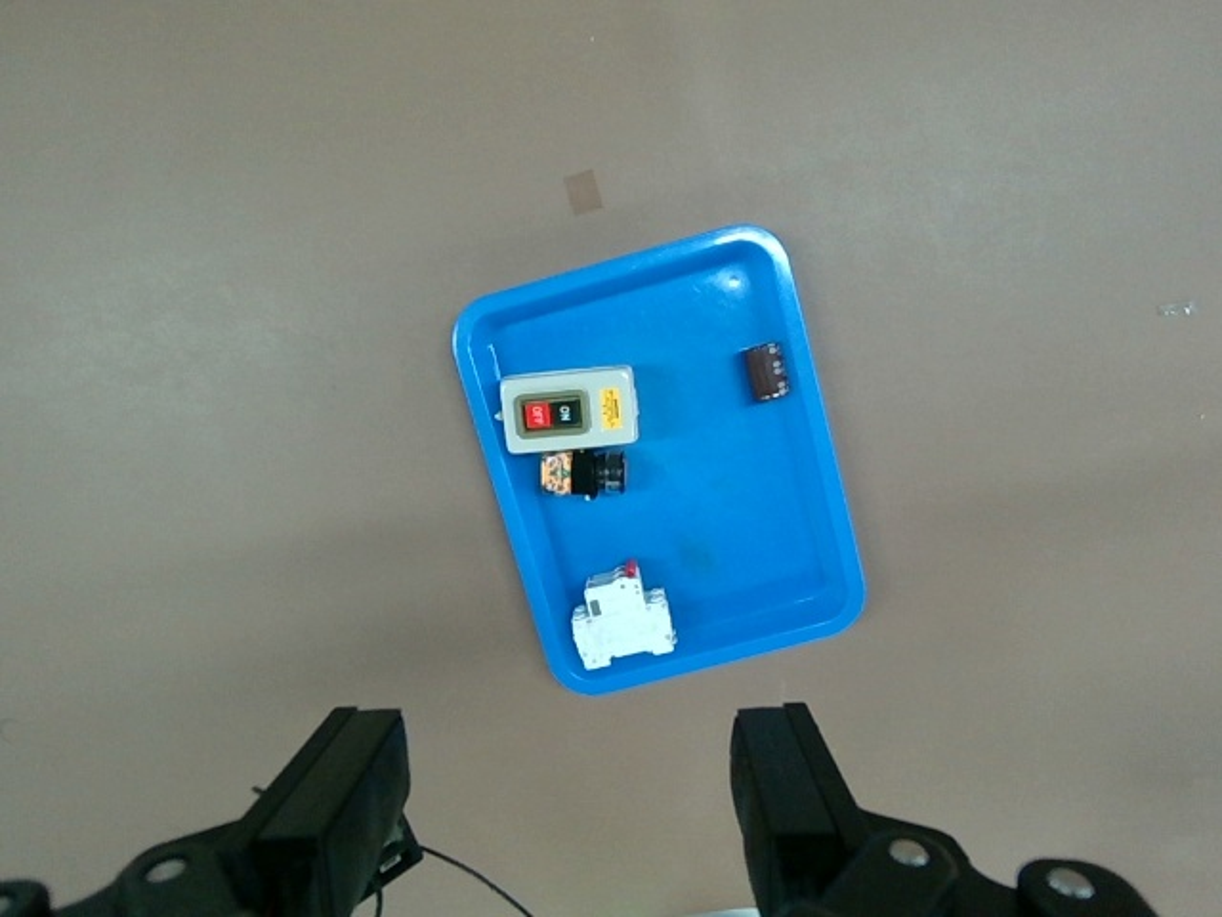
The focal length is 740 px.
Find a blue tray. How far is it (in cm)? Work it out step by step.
Location: (732, 514)
Edges: (609, 262), (713, 663)
Span in pixels = sqrt((713 - 609)^2 + (663 - 262)^2) = 414 px
Actual span: about 32.8 cm
Distance = focal length * actual span / span in pixels = 740 * 32.8 / 414 = 58.6 cm
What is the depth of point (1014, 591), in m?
0.619
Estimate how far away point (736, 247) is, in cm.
56.0
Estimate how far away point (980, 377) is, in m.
0.591
